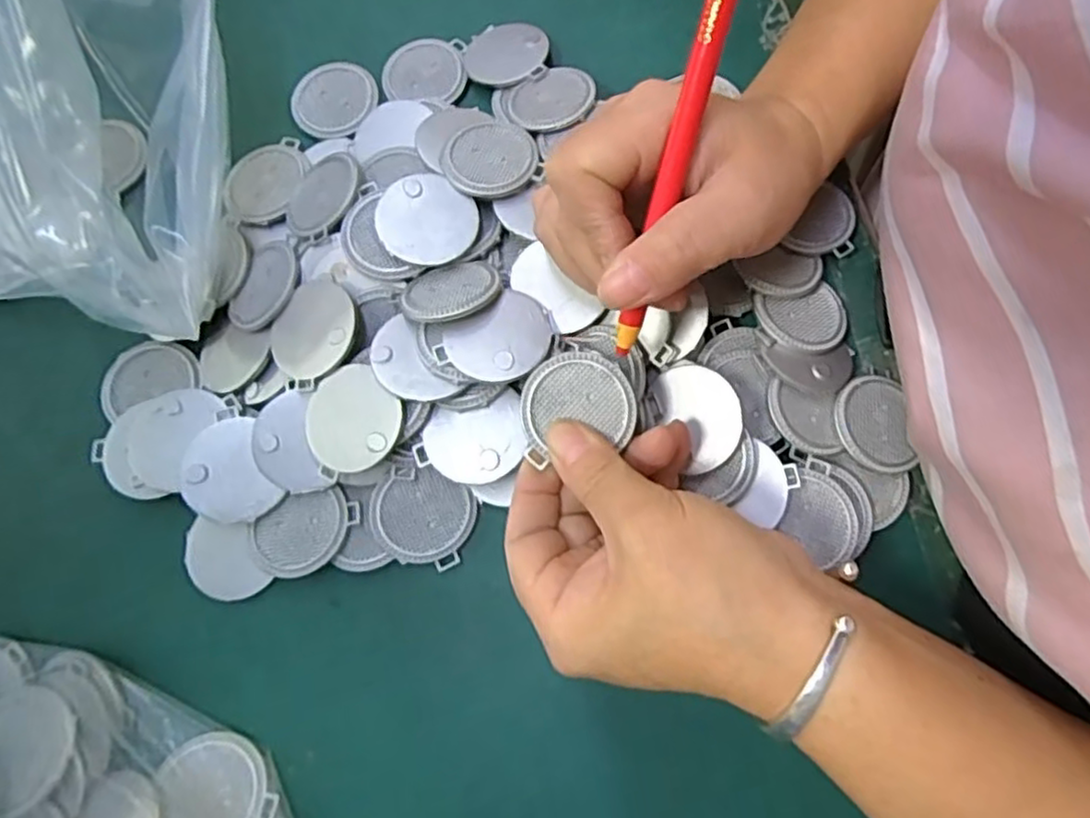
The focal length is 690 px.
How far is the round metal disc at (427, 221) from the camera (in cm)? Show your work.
Endpoints: (374, 221), (480, 221)
Physical span ≈ 4.4 cm
Span in the image = 480 - 374 = 106 px
Depth = focal length · physical span / span in the image = 690 · 4.4 / 106 = 28.6 cm
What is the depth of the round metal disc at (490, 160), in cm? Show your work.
Endpoints: (441, 160), (539, 160)
Physical span ≈ 4.2 cm
Span in the image = 539 - 441 = 98 px
Depth = focal length · physical span / span in the image = 690 · 4.2 / 98 = 29.6 cm
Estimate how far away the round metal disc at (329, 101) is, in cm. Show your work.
Endpoints: (290, 101), (378, 101)
Physical span ≈ 4.2 cm
Span in the image = 378 - 290 = 88 px
Depth = focal length · physical span / span in the image = 690 · 4.2 / 88 = 32.9 cm
